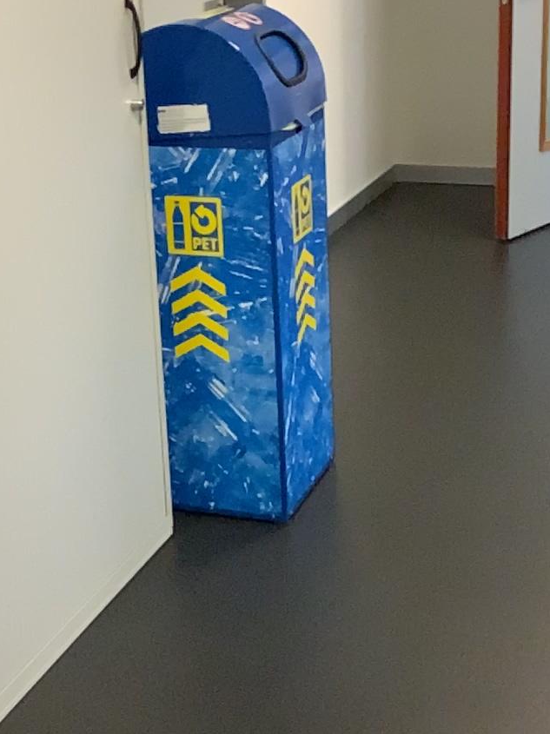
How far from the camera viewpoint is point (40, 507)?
2486 millimetres

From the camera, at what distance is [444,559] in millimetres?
2900

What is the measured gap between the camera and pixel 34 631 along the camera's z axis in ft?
8.24

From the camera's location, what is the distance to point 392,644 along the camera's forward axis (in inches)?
102

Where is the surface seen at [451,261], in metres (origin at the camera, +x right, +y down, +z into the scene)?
(0.62, -0.38, 4.88)

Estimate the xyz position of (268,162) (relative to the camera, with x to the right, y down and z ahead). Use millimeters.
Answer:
(-14, -436, 2939)

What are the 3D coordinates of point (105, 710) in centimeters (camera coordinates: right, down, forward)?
(-29, 59, 242)

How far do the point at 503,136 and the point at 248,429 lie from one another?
2300 mm

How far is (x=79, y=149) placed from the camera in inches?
98.0

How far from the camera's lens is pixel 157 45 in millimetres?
2695

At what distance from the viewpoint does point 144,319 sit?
9.29 feet

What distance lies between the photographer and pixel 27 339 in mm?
2388

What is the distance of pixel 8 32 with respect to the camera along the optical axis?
7.27 feet
